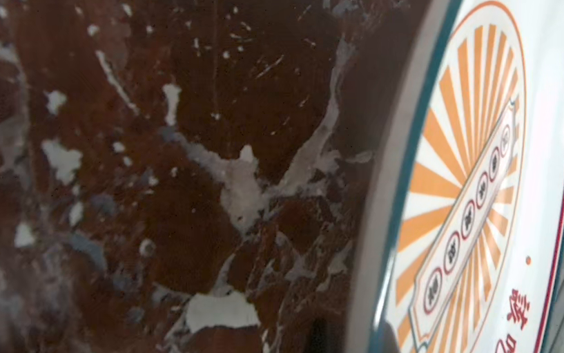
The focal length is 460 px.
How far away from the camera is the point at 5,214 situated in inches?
4.21

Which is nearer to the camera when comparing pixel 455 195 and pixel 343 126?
pixel 455 195

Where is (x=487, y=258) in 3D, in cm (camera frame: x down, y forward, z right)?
(2.9, 17.3, 7.8)

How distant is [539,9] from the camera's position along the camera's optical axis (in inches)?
6.06

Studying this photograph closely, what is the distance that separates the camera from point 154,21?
0.403 ft

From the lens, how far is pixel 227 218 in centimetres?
14.6

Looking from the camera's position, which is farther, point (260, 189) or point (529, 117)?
point (529, 117)

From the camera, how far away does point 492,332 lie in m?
0.193

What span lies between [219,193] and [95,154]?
37mm

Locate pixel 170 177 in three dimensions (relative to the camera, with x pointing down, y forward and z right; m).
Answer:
(-0.001, 0.131, -0.028)

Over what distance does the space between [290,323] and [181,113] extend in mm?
77

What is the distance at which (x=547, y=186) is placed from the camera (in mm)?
209

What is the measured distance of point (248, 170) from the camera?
0.150 meters

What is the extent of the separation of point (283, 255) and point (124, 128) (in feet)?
0.219

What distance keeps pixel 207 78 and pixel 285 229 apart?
55 mm

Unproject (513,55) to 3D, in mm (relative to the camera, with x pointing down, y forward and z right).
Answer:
(-40, 154, 84)

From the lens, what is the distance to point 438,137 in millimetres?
119

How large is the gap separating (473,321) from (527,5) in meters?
0.110

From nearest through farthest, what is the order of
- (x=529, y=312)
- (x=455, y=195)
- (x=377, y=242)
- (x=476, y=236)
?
(x=377, y=242)
(x=455, y=195)
(x=476, y=236)
(x=529, y=312)

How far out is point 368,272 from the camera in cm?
7.2

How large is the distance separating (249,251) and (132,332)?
0.123 ft

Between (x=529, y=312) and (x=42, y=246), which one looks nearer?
(x=42, y=246)

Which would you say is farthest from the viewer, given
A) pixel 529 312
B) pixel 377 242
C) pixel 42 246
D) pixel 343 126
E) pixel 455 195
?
pixel 529 312
